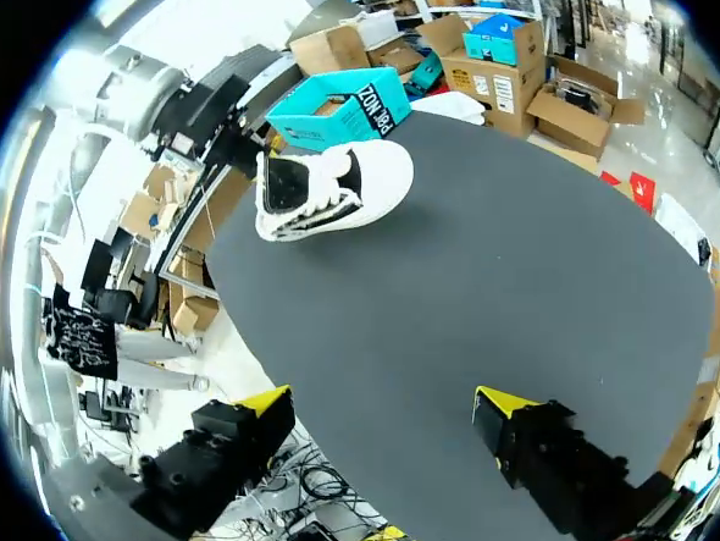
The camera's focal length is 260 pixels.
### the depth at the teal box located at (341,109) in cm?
44.5 centimetres

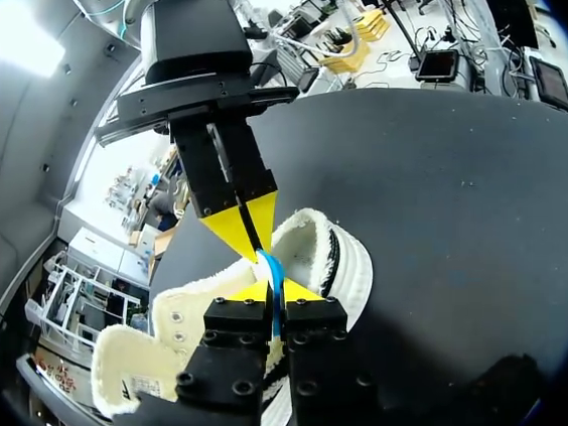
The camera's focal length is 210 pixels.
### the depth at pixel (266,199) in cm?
12.6 centimetres

